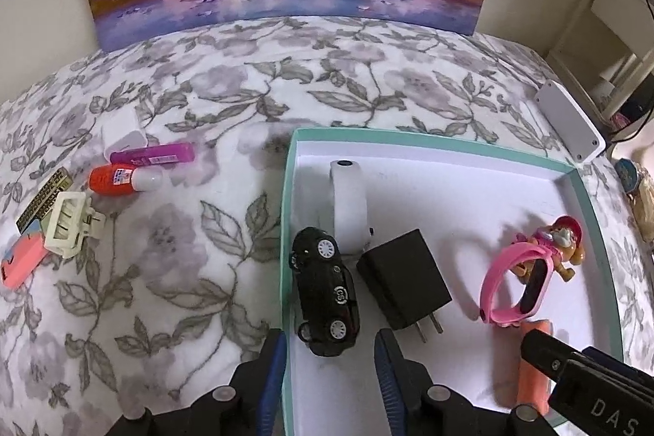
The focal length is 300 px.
What's the real length of the black toy car, longest dimension, in cm? No need to be exact. Answer in a sentence. Answer: The estimate for the length of the black toy car is 7 cm.
1 cm wide hole, the black toy car pass or not
Answer yes or no. Answer: No.
Can you measure the black toy car @ (327, 296) to the purple tube @ (177, 152), in cm? No need to be exact. Answer in a sentence. Answer: Taking depth into account, the black toy car @ (327, 296) and the purple tube @ (177, 152) are 17 cm apart.
The black toy car and the purple tube: which of them is farther from the lens? Answer in a sentence. Answer: From the camera's viewpoint, the farther of the black toy car and the purple tube is the purple tube.
